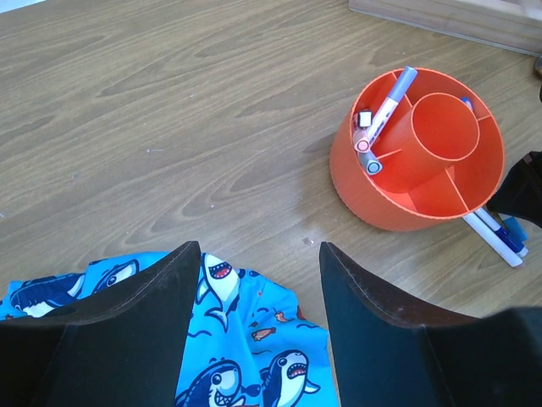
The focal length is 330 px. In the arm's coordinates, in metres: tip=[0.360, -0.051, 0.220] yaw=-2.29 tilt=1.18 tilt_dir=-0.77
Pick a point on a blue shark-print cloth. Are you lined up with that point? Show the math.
Blue shark-print cloth: pixel (246, 357)
Going straight down, the gripper lands at: (246, 281)
Gap right in the picture: about 0.000 m
Gap up in the picture: about -0.064 m
Picture right, in the arm's axes = (cos(yaw), sin(yaw)) = (cos(-2.29), sin(-2.29)) = (-0.659, -0.752)
Picture up, in the arm's axes = (-sin(yaw), cos(yaw)) = (0.752, -0.659)
Move = gap right * picture right + gap up * picture up = 0.000 * (-0.659, -0.752) + (-0.064) * (0.752, -0.659) = (-0.048, 0.042) m
Target = tip + move = (0.360, -0.051) + (-0.048, 0.042) = (0.312, -0.009) m
Distance to move = sqrt((-0.048)^2 + 0.042^2) = 0.064 m
Lined up (within 0.02 m)? 0.064 >= 0.02, so no
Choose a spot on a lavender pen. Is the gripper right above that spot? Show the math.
Lavender pen: pixel (391, 100)
Going straight down, the gripper lands at: (246, 281)
Gap right in the picture: about 0.127 m
Gap up in the picture: about 0.157 m
Picture right, in the arm's axes = (cos(yaw), sin(yaw)) = (cos(-2.29), sin(-2.29)) = (-0.659, -0.752)
Picture up, in the arm's axes = (-sin(yaw), cos(yaw)) = (0.752, -0.659)
Move = gap right * picture right + gap up * picture up = 0.127 * (-0.659, -0.752) + 0.157 * (0.752, -0.659) = (0.034, -0.199) m
Target = tip + move = (0.360, -0.051) + (0.034, -0.199) = (0.394, -0.250) m
Distance to move = sqrt(0.034^2 + (-0.199)^2) = 0.202 m
Lined up (within 0.02 m)? 0.202 >= 0.02, so no
